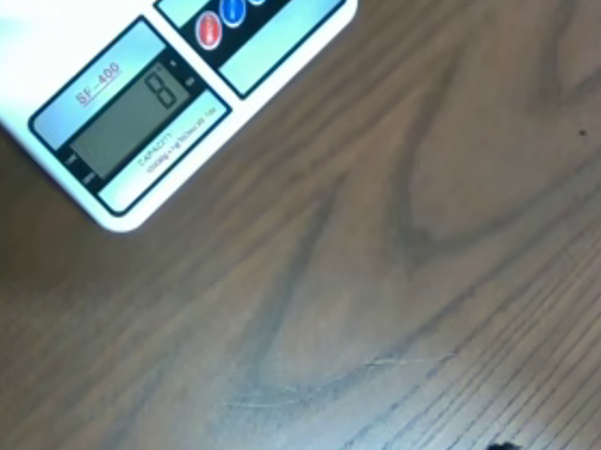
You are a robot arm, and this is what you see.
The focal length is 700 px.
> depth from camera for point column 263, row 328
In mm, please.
300
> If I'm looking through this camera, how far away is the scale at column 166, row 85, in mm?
289
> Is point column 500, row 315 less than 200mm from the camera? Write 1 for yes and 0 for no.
0
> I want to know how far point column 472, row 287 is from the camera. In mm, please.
324
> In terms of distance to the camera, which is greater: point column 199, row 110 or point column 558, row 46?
point column 558, row 46
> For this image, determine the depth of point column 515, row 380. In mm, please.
321
